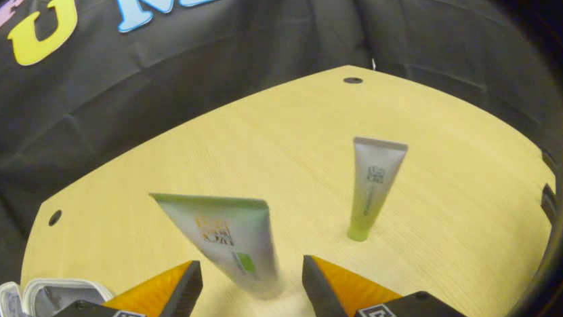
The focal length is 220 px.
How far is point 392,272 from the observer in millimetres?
164

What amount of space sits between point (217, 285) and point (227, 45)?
0.806 m

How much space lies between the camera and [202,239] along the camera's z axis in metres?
0.098

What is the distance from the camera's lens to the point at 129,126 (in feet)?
2.089

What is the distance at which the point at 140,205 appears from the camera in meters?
0.311

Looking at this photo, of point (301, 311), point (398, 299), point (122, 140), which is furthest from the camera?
point (122, 140)

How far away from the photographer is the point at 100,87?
1.735 feet

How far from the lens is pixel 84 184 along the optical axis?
1.349 feet

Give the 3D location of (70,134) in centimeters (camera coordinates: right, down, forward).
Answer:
(-78.2, -12.3, 52.3)

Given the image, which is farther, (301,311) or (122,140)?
(122,140)

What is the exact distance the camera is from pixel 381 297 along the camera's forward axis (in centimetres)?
8.1

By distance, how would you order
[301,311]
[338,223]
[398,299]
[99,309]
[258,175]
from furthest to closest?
[258,175]
[338,223]
[301,311]
[398,299]
[99,309]

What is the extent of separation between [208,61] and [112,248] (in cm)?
71.5

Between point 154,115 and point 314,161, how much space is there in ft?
2.065

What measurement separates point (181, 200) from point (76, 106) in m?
0.841

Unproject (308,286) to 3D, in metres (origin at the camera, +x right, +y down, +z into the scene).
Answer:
(0.022, 0.097, 0.122)

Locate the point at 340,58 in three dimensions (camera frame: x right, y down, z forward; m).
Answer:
(0.243, -0.437, 0.743)

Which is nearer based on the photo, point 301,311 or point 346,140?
point 301,311

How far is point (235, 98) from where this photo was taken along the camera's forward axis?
774 millimetres

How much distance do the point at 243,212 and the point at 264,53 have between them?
816mm

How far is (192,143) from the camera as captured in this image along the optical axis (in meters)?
0.455

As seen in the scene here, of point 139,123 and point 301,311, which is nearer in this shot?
point 301,311

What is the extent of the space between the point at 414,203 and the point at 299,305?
0.185 meters
